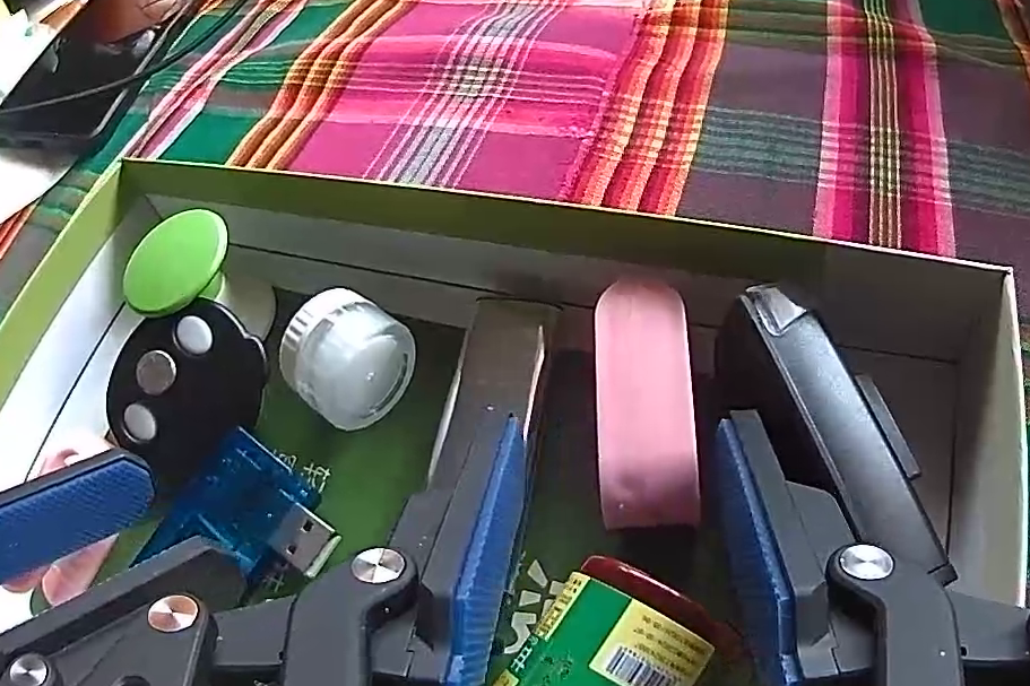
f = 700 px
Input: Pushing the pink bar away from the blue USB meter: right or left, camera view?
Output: right
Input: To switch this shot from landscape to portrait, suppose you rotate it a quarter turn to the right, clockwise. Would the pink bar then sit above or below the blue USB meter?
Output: below
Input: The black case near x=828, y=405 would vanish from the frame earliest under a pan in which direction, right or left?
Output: left
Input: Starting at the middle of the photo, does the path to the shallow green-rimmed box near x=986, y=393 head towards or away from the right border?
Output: towards
